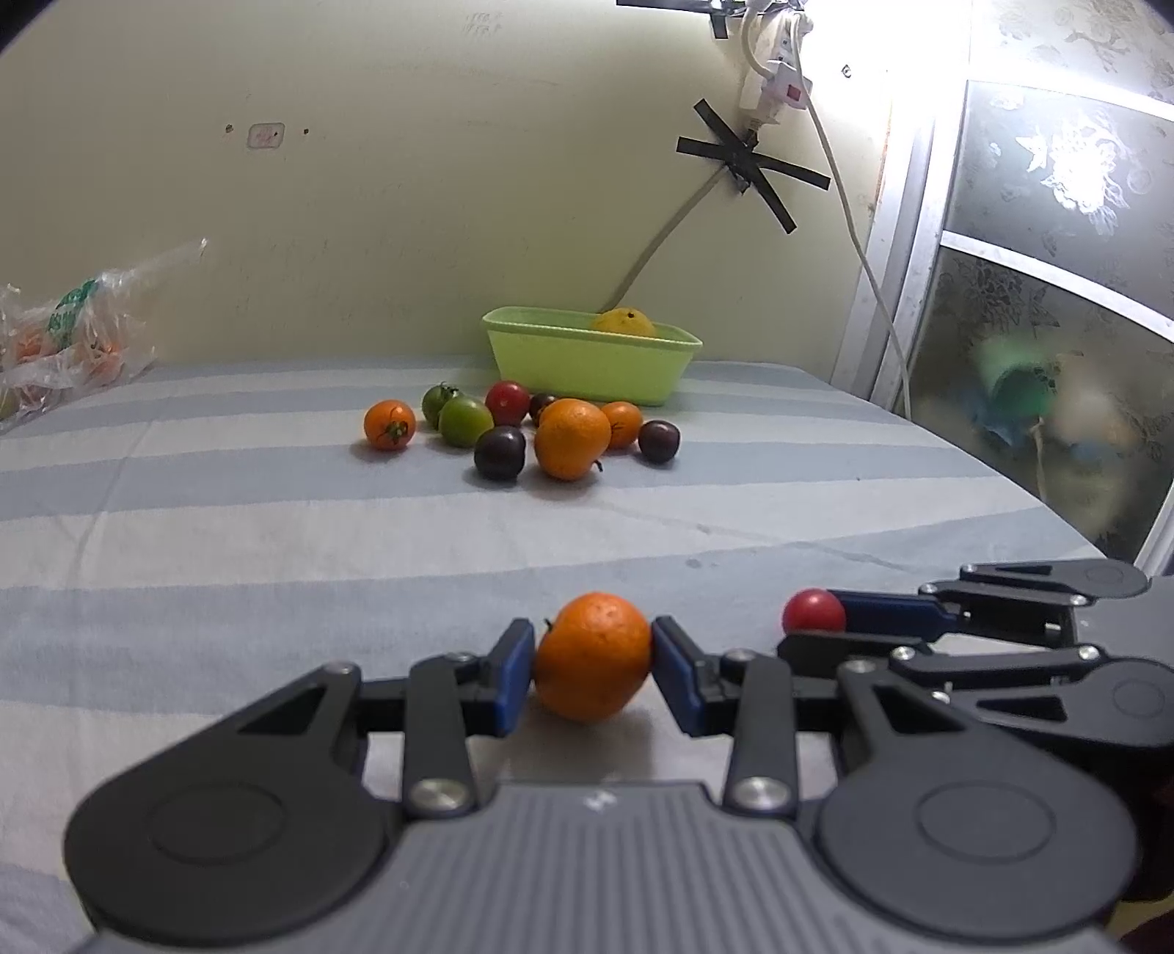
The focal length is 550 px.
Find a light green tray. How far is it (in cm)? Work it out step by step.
Position in the image: (588, 360)
Opposite edges: (490, 342), (684, 369)
Apparent size = √((684 - 490)² + (369 - 342)²) = 196 px
True size ≈ 15.0 cm
Depth = focal length · true size / apparent size = 550 · 15.0 / 196 = 42.1 cm
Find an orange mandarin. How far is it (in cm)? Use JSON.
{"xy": [593, 655], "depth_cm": 13.3}
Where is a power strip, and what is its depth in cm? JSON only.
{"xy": [771, 81], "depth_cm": 42.5}
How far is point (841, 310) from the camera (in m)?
0.701
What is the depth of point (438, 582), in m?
0.200
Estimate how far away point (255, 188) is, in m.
0.361
